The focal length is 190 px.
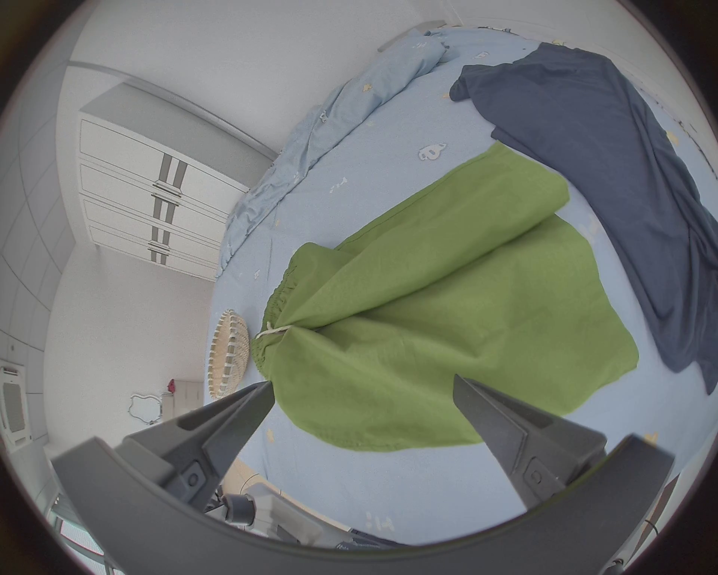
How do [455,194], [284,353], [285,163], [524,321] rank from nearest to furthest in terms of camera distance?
[524,321]
[455,194]
[284,353]
[285,163]

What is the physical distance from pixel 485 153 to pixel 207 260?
2324 millimetres

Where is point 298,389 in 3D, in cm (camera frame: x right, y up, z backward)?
(-8.3, -14.1, -24.6)

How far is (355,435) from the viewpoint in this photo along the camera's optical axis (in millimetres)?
215

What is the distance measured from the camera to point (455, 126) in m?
0.253

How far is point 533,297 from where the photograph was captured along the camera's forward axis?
5.23 inches

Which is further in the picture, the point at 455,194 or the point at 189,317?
the point at 189,317

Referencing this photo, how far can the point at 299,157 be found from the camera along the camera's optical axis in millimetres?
569

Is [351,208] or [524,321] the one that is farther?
[351,208]

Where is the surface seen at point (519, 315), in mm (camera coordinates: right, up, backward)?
(141, -24, -137)

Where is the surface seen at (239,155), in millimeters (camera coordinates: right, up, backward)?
(-891, 992, -1140)

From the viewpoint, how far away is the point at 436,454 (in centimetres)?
16.2

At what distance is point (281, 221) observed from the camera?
598 millimetres

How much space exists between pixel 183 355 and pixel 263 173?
8.661 ft

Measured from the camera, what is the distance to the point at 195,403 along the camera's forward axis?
212.1 cm

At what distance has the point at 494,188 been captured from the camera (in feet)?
0.522

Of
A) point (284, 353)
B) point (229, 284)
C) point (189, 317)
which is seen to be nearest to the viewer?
point (284, 353)

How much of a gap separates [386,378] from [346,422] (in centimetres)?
11.8

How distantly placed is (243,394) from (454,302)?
184 mm

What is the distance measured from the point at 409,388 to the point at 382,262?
4.94 inches

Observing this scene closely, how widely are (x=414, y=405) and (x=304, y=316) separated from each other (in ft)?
0.595

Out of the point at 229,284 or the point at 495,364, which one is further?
the point at 229,284

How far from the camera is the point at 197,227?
1.305 metres
